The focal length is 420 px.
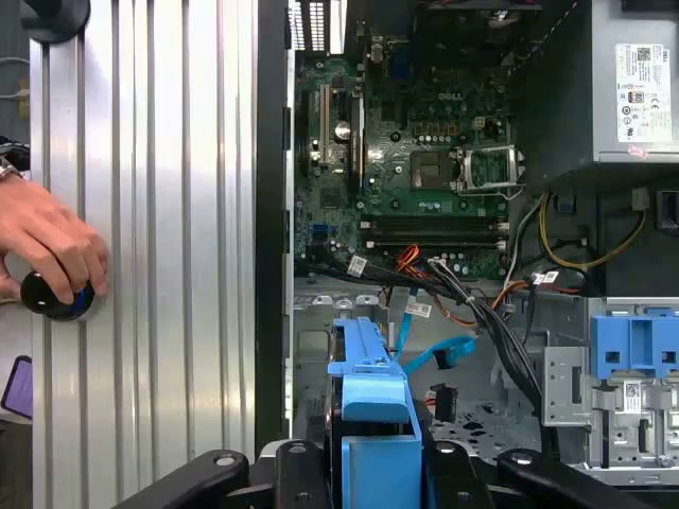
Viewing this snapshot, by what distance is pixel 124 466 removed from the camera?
1.547ft

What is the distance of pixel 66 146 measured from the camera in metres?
0.48

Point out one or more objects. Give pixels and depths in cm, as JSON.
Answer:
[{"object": "round black-and-blue knob", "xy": [48, 298], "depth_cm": 42.3}]

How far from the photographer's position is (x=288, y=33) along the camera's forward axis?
314 millimetres

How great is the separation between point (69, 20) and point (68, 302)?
1.058 feet

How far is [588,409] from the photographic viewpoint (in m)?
0.32

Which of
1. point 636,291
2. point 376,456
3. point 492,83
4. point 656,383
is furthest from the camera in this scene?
point 492,83

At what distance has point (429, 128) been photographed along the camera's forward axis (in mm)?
466

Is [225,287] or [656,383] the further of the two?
[225,287]

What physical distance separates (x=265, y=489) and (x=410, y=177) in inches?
15.93

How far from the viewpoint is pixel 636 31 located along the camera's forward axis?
1.087 ft

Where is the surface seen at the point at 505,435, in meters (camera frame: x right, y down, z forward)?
(0.164, 0.171, 0.406)

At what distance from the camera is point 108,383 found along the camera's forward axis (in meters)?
0.47

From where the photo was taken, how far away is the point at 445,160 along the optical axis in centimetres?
46.5

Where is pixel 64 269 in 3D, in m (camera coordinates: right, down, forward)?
(-0.274, 0.011, 0.419)

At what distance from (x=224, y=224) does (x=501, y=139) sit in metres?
0.33

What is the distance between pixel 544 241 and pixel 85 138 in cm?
52.1
